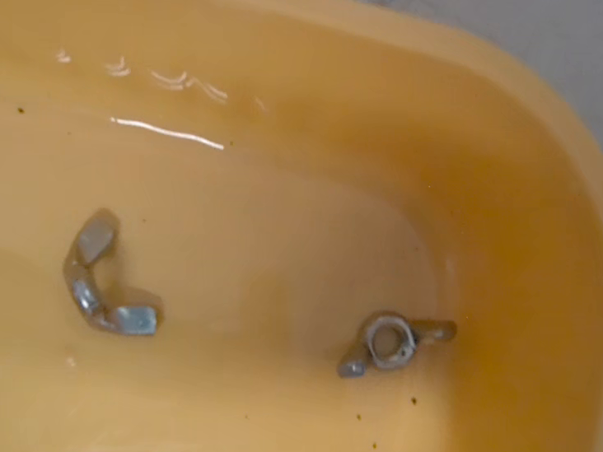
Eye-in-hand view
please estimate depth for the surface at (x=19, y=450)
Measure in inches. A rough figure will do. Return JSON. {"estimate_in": 6}
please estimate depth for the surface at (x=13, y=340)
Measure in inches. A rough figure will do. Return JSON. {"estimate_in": 6}
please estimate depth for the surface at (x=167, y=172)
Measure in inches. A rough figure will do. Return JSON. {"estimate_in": 7}
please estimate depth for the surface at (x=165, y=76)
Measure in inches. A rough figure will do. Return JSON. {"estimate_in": 6}
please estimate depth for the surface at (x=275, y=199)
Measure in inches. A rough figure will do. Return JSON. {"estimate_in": 7}
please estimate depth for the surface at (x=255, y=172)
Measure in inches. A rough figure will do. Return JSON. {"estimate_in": 7}
